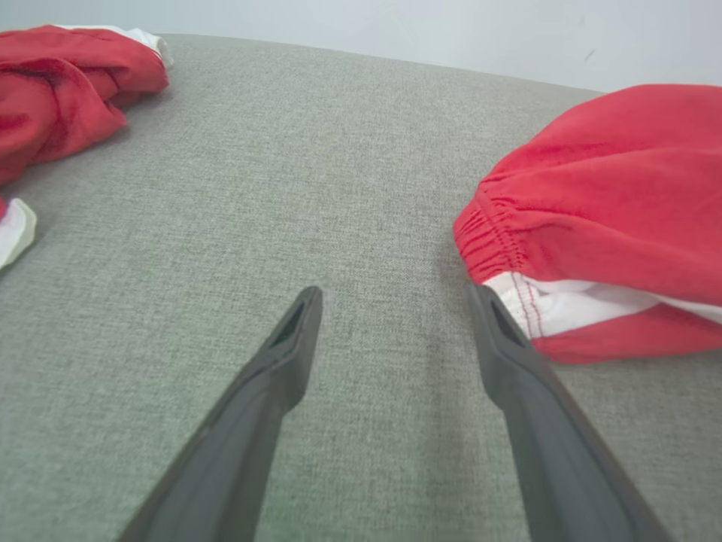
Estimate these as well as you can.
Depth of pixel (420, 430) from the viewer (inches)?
4.7 in
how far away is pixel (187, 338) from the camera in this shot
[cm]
13.6 cm
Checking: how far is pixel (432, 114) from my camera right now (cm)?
25.3 cm
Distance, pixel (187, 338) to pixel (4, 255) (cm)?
8.5 cm
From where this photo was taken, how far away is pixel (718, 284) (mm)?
110 mm
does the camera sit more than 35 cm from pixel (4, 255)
no
